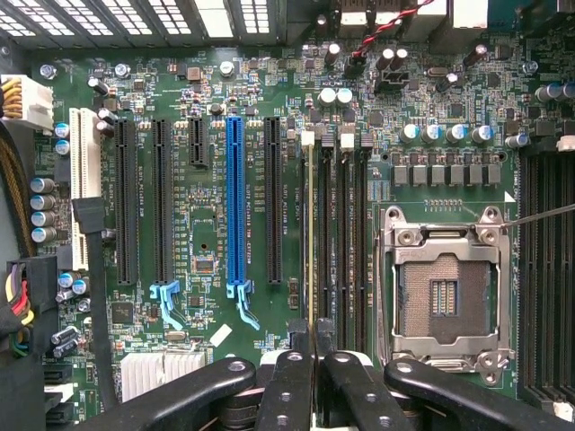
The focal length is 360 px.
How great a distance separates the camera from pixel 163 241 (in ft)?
0.644

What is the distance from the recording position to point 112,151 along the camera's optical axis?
0.650ft

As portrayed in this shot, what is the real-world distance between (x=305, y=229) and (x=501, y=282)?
0.381ft

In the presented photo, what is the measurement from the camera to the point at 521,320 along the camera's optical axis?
0.659ft

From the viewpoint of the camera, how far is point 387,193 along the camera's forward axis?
0.199m

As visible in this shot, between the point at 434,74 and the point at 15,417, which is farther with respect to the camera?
the point at 434,74

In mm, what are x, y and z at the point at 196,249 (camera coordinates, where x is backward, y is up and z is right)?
(-200, -17, -51)

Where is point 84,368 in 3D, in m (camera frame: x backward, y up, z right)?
(-0.202, -0.086, -0.116)

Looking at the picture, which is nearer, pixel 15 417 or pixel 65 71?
pixel 15 417

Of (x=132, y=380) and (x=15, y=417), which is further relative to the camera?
(x=132, y=380)

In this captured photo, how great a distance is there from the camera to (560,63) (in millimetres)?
199

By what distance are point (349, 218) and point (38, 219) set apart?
0.172 m

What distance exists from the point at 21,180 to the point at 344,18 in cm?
19.1

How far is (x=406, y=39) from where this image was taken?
0.637 ft

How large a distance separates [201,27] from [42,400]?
206 millimetres

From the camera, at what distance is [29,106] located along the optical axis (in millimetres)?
178

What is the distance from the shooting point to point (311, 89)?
0.651ft
